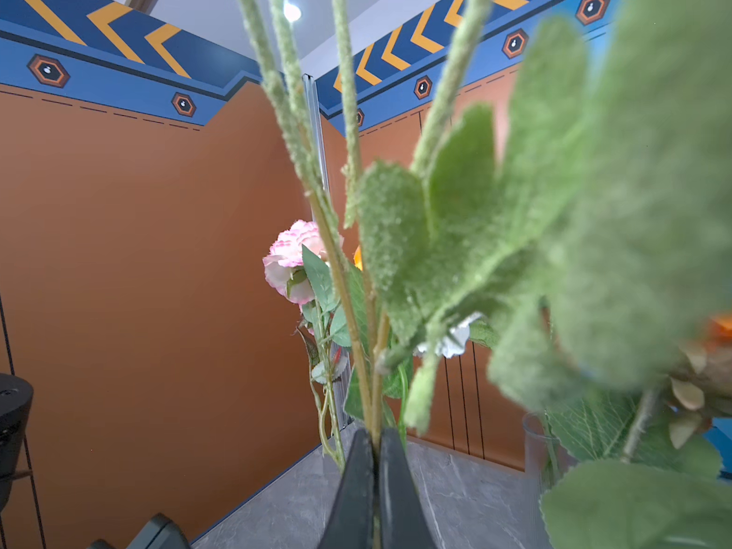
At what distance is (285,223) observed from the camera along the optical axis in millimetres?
848

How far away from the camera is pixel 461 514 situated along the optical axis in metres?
0.562

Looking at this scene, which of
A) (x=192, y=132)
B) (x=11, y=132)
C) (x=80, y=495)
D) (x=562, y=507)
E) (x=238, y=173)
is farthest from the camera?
(x=238, y=173)

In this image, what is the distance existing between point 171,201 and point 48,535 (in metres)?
0.538

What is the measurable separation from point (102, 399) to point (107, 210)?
1.009 ft

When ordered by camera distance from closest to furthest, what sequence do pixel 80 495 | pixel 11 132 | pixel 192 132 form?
pixel 11 132 → pixel 80 495 → pixel 192 132

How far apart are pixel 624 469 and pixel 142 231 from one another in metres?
0.726

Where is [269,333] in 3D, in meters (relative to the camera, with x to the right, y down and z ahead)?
(-0.241, 0.137, 0.802)

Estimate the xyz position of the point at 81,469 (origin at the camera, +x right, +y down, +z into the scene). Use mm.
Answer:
(-462, 297, 537)

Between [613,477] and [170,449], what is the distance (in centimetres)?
73.6

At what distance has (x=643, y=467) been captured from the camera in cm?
12.1

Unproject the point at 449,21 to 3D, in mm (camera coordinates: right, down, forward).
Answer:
(175, -496, 633)

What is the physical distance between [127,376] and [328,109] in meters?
0.749

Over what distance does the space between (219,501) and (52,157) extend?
2.245 ft

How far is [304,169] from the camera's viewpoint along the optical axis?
8.5 cm

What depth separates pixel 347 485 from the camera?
7.2cm

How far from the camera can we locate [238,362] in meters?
0.740

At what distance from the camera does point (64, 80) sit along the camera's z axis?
1.728ft

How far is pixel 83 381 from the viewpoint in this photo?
0.540 meters

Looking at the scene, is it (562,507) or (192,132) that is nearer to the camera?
(562,507)

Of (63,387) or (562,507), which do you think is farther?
(63,387)

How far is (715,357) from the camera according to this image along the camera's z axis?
0.125m

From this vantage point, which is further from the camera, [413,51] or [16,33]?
[413,51]
